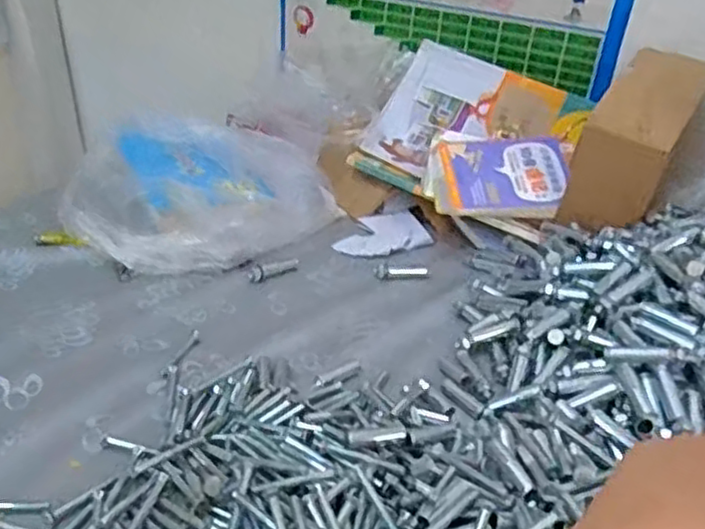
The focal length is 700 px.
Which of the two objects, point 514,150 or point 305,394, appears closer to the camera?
point 305,394

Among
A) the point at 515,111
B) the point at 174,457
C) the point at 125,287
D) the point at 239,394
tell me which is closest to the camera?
the point at 174,457

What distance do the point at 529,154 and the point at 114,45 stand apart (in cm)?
81.6

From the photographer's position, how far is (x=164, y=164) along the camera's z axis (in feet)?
2.623

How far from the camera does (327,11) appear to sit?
0.985 metres

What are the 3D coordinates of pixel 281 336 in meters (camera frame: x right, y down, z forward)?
(-0.063, 0.062, 0.607)

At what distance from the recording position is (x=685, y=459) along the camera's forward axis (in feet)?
0.846

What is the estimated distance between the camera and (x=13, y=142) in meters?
1.327

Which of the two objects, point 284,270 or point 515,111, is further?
point 515,111

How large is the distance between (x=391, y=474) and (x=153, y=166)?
18.67 inches

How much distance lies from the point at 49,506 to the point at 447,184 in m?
0.480

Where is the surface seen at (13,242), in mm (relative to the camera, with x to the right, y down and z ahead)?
(-366, -24, 716)

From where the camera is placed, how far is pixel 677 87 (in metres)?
0.701

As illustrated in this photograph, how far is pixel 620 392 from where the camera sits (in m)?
0.526

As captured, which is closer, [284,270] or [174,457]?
[174,457]

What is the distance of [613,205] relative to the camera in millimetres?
691

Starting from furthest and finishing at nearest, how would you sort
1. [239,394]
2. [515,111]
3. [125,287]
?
[515,111] > [125,287] > [239,394]

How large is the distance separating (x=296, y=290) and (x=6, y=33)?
96.5 cm

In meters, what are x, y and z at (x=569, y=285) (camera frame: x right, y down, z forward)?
(0.178, 0.017, 0.622)

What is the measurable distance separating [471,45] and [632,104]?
0.287 meters

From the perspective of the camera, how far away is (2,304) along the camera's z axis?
0.621 meters

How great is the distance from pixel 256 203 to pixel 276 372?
0.894 ft

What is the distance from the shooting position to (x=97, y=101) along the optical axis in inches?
49.99
